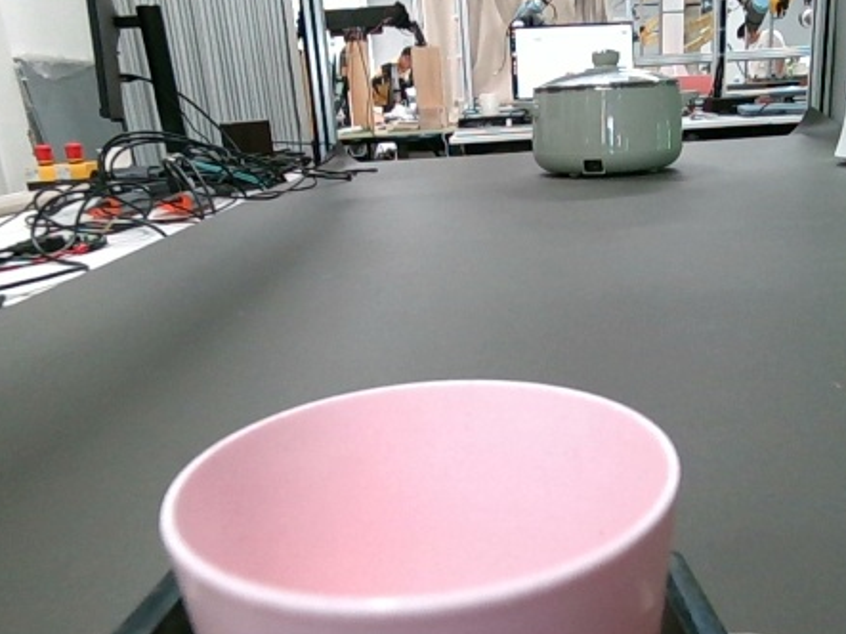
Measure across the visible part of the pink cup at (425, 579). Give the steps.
Actual size ≈ 6.8 cm
Edges: (178, 579), (665, 579)
Size in pixels = 665 - 178 = 487 px
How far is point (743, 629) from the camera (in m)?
0.189
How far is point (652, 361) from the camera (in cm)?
37.8
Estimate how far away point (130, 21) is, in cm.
128.0
